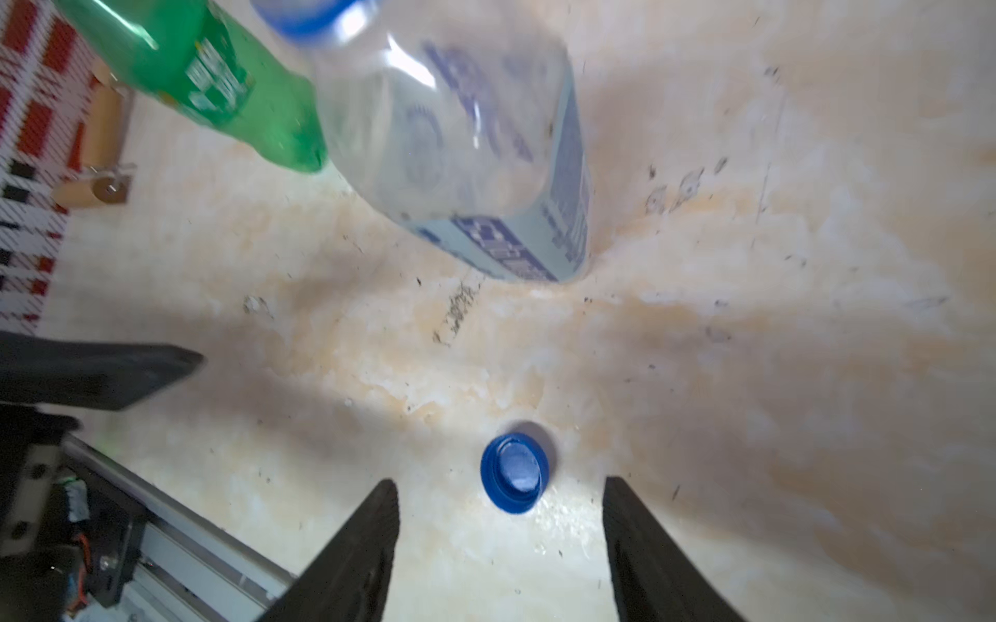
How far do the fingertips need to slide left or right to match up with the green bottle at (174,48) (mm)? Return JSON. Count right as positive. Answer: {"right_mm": -169}
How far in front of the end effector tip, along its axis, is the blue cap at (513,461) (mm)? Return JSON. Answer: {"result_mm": 62}
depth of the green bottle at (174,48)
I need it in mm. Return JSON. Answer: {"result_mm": 177}
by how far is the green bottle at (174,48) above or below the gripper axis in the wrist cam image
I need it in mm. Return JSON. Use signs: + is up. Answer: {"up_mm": 118}
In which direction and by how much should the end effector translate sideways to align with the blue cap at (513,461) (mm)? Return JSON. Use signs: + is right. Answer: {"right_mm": 5}
